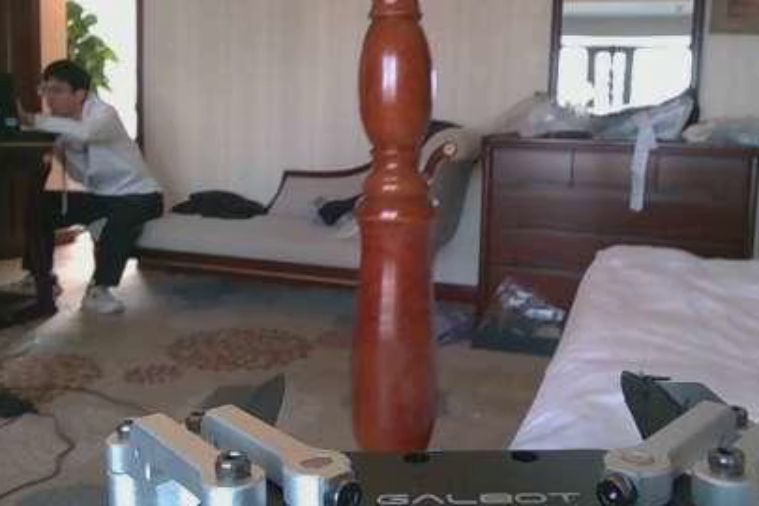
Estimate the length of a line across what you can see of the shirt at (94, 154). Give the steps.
Physical span ~ 33.2 cm
Endpoints: (66, 171), (128, 135)
Span in the image = sqrt((128 - 66)**2 + (171 - 135)**2) = 72 px
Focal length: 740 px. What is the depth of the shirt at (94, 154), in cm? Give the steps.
Distance = focal length * physical span / span in the image = 740 * 33.2 / 72 = 341.2 cm
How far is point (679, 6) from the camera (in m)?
3.466
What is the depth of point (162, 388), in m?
2.500
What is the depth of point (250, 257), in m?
3.443
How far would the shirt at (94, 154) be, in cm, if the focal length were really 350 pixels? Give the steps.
Distance = focal length * physical span / span in the image = 350 * 33.2 / 72 = 161.4 cm
